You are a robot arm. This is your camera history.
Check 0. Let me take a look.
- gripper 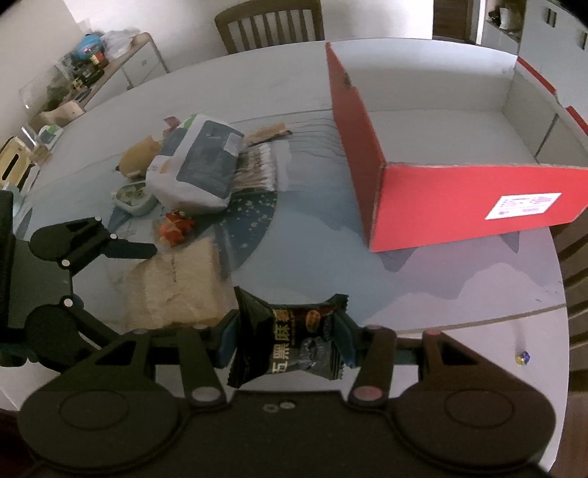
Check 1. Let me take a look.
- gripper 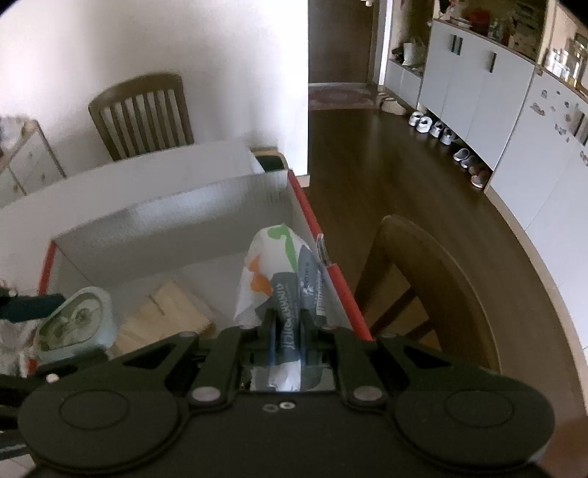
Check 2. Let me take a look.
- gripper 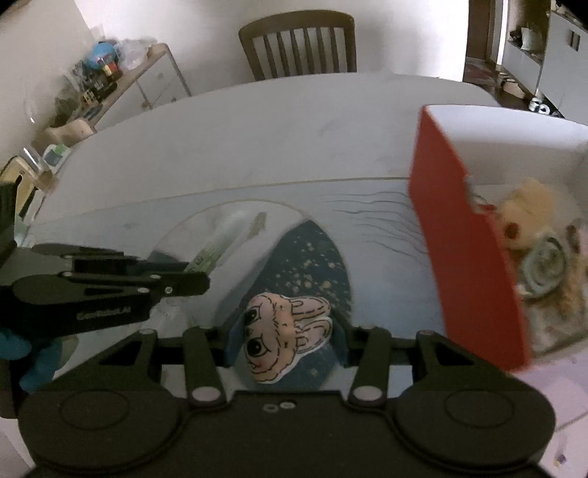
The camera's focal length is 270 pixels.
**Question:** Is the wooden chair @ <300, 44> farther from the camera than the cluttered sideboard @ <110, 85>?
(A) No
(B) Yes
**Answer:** B

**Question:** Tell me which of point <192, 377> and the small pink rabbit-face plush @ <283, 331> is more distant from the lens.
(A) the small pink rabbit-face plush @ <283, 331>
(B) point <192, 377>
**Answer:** A

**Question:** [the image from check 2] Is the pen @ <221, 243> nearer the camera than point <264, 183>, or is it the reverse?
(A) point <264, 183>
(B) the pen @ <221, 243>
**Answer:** B

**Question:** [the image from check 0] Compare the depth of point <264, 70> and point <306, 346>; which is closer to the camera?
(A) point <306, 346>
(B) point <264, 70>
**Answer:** A

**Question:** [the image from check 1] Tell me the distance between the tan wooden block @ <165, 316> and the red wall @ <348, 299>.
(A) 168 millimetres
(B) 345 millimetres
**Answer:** A

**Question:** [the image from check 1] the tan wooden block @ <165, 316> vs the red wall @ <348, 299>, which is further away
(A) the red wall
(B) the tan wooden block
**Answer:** B

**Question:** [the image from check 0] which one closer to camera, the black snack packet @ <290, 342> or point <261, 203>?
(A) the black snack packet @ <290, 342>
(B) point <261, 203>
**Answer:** A

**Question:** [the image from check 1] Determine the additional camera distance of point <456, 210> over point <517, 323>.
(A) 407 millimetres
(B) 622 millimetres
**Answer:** A

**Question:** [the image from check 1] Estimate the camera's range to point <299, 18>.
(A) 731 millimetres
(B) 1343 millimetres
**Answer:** A

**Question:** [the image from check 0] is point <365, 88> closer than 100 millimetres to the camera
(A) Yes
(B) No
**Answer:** B

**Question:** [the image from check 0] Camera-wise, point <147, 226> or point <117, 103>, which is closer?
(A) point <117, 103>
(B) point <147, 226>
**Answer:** B

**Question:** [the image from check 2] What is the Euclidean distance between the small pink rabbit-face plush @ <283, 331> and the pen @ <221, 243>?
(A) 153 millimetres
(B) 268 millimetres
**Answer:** A

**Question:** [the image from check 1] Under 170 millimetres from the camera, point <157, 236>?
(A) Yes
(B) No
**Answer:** B

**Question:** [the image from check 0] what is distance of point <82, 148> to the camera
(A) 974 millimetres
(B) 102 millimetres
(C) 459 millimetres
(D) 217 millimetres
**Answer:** C

